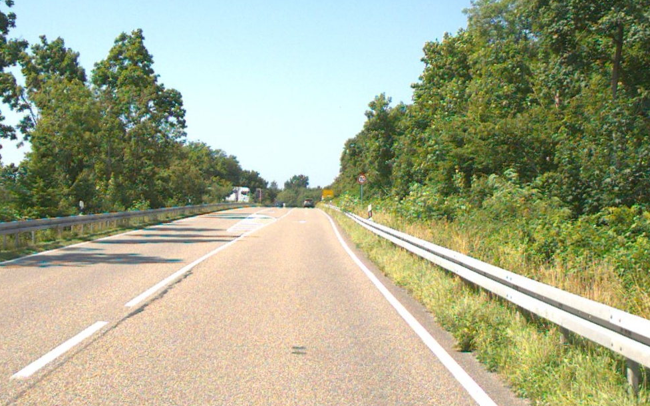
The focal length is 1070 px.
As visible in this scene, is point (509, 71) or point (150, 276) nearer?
point (150, 276)

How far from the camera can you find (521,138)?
4411cm

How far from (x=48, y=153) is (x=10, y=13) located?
300 inches

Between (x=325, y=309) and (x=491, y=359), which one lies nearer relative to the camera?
(x=491, y=359)

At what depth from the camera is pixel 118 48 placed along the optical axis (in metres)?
78.9

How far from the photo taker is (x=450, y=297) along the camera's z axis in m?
14.1

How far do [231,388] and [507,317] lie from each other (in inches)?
163

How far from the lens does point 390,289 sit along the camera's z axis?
1838cm

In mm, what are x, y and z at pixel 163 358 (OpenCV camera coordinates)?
(-1558, 1430, 10367)

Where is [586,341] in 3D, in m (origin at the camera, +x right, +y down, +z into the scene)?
(2.38, 1.20, 9.80)

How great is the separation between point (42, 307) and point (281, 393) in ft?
23.8

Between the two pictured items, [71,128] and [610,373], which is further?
[71,128]

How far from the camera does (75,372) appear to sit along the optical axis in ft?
31.2

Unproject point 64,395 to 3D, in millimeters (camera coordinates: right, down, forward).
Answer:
(-2020, 1425, 8335)

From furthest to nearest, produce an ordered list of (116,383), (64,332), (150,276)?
1. (150,276)
2. (64,332)
3. (116,383)

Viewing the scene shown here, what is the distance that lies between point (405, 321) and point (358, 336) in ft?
5.88

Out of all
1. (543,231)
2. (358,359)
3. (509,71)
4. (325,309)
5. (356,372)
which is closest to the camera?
(356,372)

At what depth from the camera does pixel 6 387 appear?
8.61 metres

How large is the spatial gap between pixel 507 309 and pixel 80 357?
4.72 metres

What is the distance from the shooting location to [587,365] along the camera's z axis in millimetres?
8127

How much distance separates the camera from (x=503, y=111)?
51.4 meters

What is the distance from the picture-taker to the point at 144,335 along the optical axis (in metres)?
11.9

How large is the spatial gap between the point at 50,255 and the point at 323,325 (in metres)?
15.5
